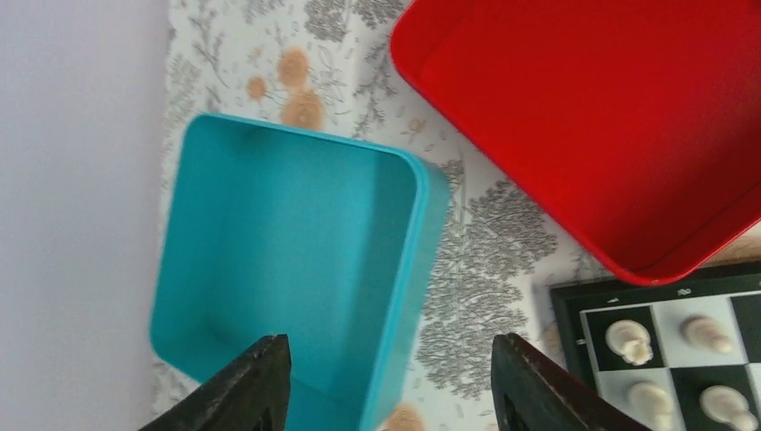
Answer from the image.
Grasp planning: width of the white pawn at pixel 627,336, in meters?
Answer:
0.025 meters.
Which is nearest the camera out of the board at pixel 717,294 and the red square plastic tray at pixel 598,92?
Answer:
The board.
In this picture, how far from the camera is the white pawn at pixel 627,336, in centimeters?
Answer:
19.4 centimeters.
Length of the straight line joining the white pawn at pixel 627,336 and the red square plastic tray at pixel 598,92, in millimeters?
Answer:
134 millimeters.
